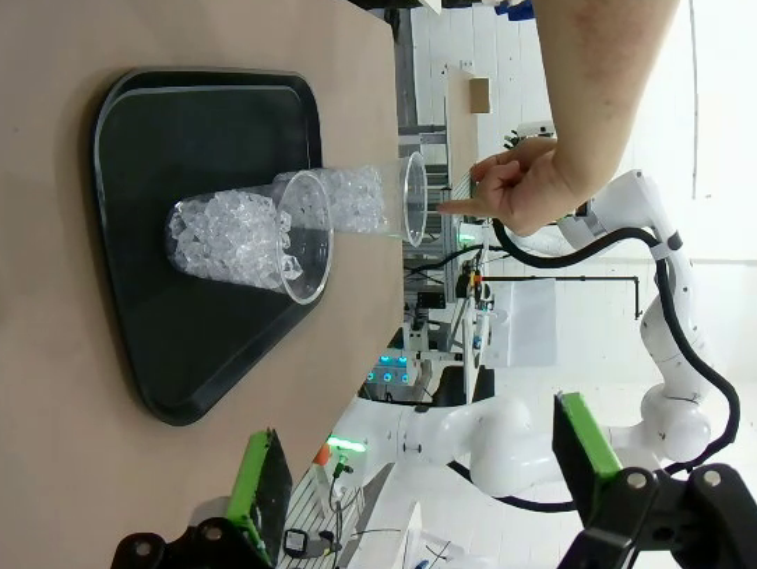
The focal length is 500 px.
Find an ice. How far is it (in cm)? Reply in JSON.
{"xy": [225, 232], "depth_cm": 32.0}
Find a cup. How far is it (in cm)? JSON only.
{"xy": [264, 236], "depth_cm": 32.0}
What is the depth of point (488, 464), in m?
0.816
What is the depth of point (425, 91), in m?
3.775
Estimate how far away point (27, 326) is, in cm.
22.8
